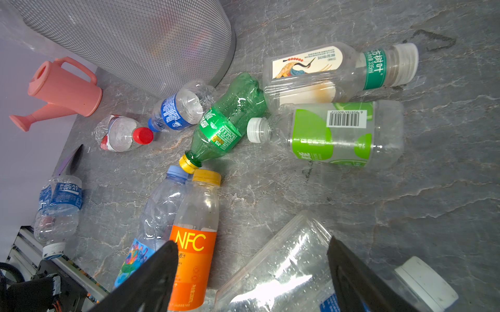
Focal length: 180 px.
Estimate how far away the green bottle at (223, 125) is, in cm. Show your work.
Actual size ~ 15.8 cm
Endpoints: (185, 171), (258, 85)
Apparent size = sqrt((258 - 185)**2 + (171 - 85)**2) = 113 px
Depth = focal length * actual size / apparent size = 180 * 15.8 / 113 = 25.2 cm
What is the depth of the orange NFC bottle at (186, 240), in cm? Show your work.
Actual size ~ 5.4 cm
Endpoints: (170, 237), (214, 245)
Apparent size = sqrt((214 - 170)**2 + (245 - 237)**2) = 45 px
Depth = focal length * actual size / apparent size = 180 * 5.4 / 45 = 21.6 cm
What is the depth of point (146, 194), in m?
0.340
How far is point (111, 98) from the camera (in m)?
0.509
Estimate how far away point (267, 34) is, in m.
0.322
